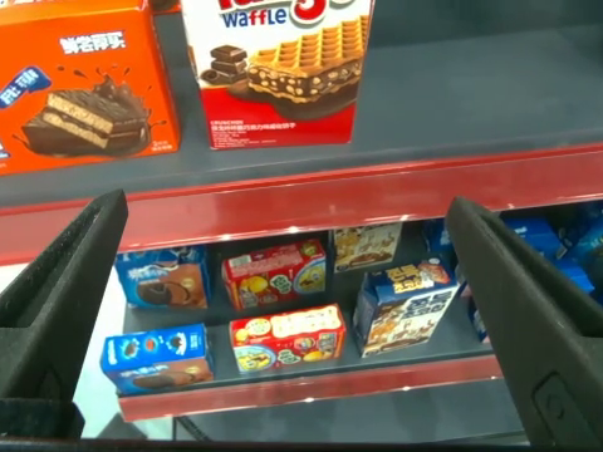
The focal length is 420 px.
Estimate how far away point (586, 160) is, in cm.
26.1
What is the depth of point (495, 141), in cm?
26.1
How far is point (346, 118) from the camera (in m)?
0.24
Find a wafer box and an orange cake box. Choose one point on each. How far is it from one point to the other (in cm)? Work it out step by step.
Wafer box: pixel (277, 49), depth ~ 21.0 cm
Orange cake box: pixel (6, 88), depth ~ 21.5 cm
Difference across the image ~ 14.0 cm
Depth difference = 21.5 - 21.0 = 0.5 cm
Straight-line distance = sqrt(difference across the image**2 + depth difference**2) = sqrt(14.0**2 + 0.5**2) = 14.0 cm
